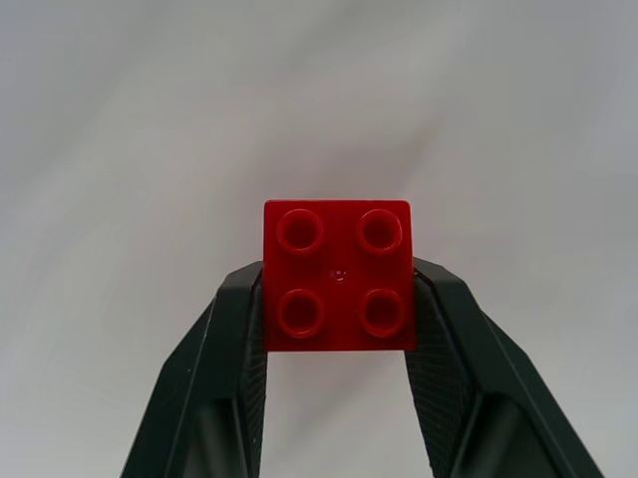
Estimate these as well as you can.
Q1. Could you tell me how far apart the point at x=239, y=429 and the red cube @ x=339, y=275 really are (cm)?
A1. The distance is about 3.5 centimeters.

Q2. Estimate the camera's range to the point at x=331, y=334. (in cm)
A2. It's 7.9 centimeters away.

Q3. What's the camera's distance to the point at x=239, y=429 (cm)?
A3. 6.1 centimeters from the camera.

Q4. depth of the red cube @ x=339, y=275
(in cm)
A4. Looks like 8.2 centimeters.

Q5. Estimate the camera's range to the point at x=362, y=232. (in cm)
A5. It's roughly 8.2 centimeters from the lens.

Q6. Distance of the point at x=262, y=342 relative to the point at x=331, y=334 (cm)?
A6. Around 1.4 centimeters, point to point.

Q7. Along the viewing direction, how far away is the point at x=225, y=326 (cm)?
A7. Depth: 6.7 centimeters.

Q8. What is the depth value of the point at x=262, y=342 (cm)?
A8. Close to 7.9 centimeters.

